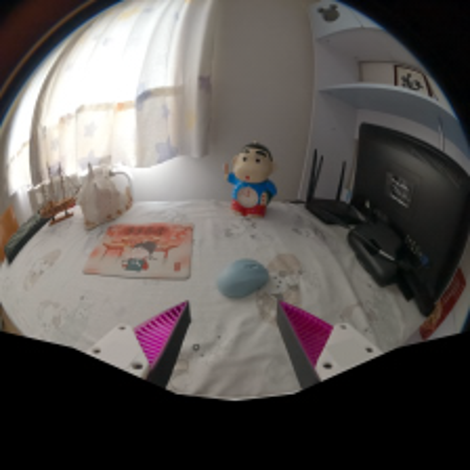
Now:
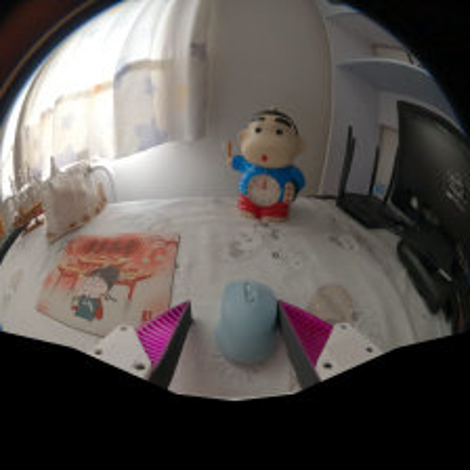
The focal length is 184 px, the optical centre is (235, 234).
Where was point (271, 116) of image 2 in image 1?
[253, 149]
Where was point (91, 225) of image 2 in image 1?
[124, 217]
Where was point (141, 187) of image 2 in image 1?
[155, 191]
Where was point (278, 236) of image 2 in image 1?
[255, 226]
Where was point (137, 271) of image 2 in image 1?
[168, 243]
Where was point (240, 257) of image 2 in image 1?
[231, 236]
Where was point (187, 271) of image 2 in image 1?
[200, 243]
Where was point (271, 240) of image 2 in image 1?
[251, 228]
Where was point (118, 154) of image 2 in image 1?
[140, 164]
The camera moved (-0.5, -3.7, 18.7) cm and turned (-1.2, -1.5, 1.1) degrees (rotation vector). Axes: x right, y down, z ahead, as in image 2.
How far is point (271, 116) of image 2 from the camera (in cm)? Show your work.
Match in image 1: (253, 149)
Lens distortion: too large to triangulate
Depth by eye ≈ 26.0 cm
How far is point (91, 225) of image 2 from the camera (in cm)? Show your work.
Match in image 1: (124, 217)
Lens distortion: too large to triangulate
Depth by eye ≈ 32.2 cm
